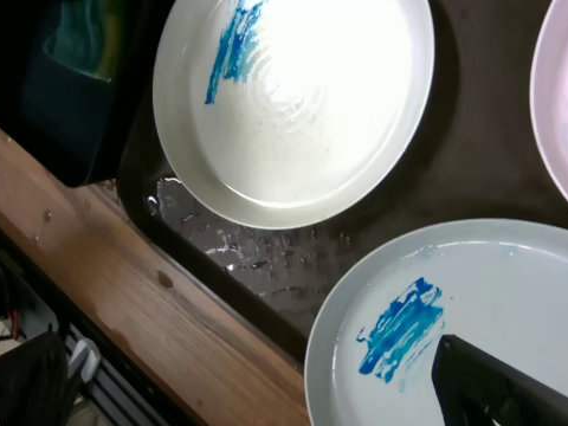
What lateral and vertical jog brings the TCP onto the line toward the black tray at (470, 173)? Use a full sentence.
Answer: The end effector points straight at the black tray at (470, 173) after shifting 0.117 m right and 0.005 m up.
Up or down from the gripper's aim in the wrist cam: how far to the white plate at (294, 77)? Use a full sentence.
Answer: Aligning the fingers with the white plate at (294, 77), as seen in the wrist camera, takes a vertical move of 0.047 m up.
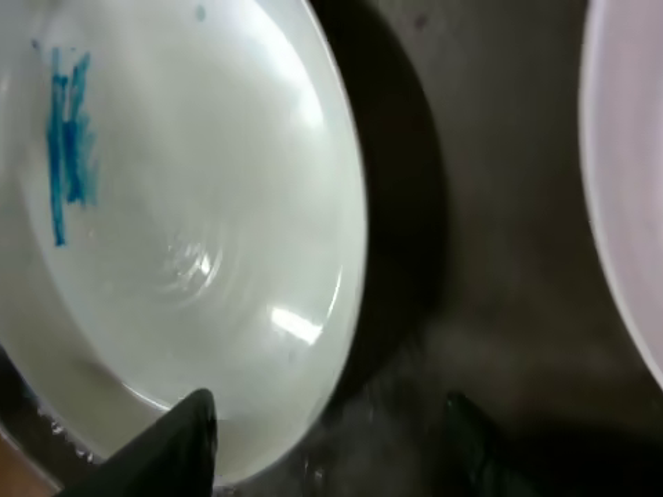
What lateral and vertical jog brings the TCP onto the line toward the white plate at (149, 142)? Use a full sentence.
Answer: The end effector points straight at the white plate at (149, 142) after shifting 0.062 m left and 0.040 m up.
